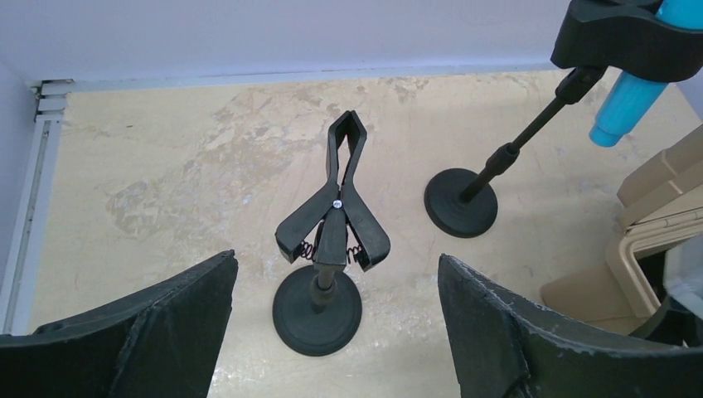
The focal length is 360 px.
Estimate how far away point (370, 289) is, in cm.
46.4
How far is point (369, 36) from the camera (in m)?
0.581
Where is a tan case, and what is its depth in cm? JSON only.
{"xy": [603, 296], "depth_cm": 37.5}
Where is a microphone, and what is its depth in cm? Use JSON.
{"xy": [636, 91], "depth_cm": 27.4}
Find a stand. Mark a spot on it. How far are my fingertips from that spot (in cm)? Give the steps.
Where the fingertips would meet: pixel (337, 260), depth ≈ 14.8 cm
Stand: pixel (303, 321), depth ≈ 42.4 cm
Forward = object depth − fingertip depth = 42.4 − 14.8 = 27.6 cm
Right of the fingertips ≈ -5.5 cm
Down from the fingertips ≈ 11.8 cm
Total distance = √(forward² + right² + down²) = √(27.6² + (-5.5)² + 11.8²) = 30.5 cm
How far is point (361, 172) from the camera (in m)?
0.535
